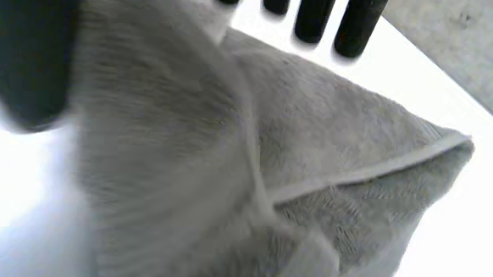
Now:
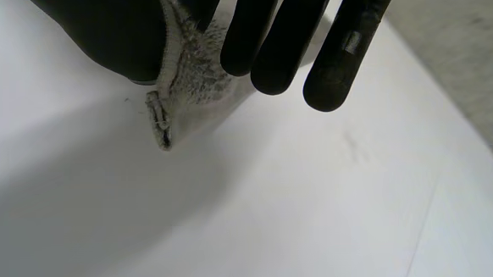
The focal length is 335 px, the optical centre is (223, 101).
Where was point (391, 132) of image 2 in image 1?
out of view
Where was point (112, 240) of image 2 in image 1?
out of view
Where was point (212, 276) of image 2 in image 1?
out of view
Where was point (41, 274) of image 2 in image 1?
out of view
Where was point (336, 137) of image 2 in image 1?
out of view
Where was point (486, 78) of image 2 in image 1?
out of view
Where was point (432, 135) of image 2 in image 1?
out of view
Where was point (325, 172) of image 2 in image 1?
out of view
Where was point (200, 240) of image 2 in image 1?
out of view
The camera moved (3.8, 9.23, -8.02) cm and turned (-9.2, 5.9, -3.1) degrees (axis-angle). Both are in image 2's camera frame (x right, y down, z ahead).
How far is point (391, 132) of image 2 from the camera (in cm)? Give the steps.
Same point in image 1: out of view, so can't triangulate
Depth by eye ≈ 39.2 cm
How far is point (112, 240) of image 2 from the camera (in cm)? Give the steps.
Same point in image 1: out of view, so can't triangulate
Depth by eye ≈ 16.5 cm
